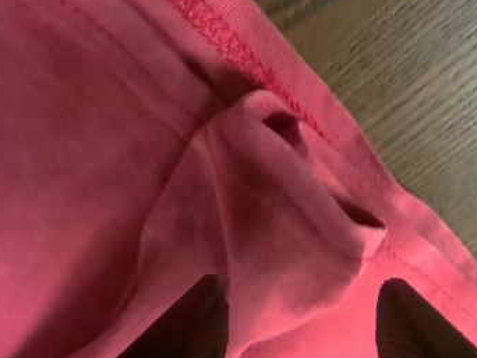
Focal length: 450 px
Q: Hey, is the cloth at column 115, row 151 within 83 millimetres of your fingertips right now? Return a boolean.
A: true
